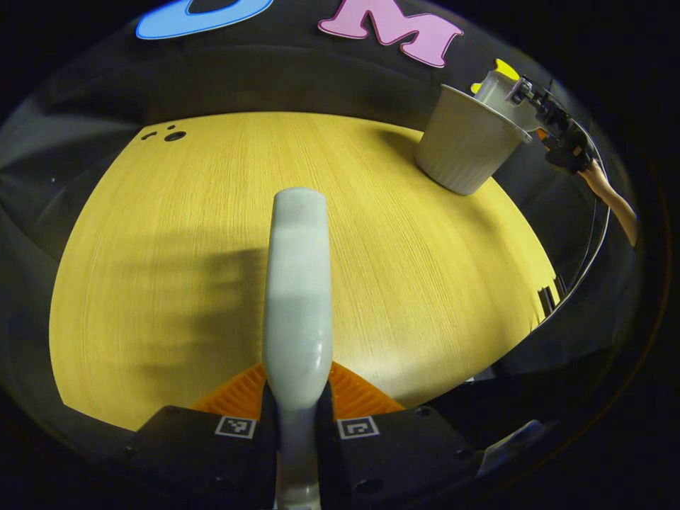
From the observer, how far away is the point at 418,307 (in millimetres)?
268

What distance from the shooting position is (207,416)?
0.175 ft

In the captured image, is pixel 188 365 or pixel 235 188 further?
pixel 235 188

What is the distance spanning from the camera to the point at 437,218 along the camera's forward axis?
14.92 inches

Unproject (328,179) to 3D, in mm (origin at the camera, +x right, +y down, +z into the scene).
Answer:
(-15, -142, 359)

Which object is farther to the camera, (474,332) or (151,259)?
(474,332)

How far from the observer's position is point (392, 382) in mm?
208

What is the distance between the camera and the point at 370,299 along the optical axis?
25.7 cm

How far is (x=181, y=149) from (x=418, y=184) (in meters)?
0.49

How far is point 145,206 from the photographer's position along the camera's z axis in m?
0.24

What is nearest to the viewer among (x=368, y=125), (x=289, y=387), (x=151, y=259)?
(x=289, y=387)

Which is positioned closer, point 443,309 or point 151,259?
point 151,259

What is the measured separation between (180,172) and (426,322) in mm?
459

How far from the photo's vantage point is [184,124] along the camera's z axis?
0.40 metres

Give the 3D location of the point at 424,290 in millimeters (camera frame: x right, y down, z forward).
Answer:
(115, 51, 285)

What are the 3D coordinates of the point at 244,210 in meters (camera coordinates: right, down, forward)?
(-0.127, -0.069, 0.280)

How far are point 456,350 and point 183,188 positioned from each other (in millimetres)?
477

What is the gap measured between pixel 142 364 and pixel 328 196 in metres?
0.35

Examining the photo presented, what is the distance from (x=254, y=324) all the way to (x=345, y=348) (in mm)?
98

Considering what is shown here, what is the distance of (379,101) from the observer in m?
0.51

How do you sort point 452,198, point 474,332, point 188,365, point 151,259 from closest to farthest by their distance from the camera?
1. point 188,365
2. point 151,259
3. point 474,332
4. point 452,198

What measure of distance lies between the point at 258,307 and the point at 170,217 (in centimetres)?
19.3

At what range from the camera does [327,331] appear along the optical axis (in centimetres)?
10.6
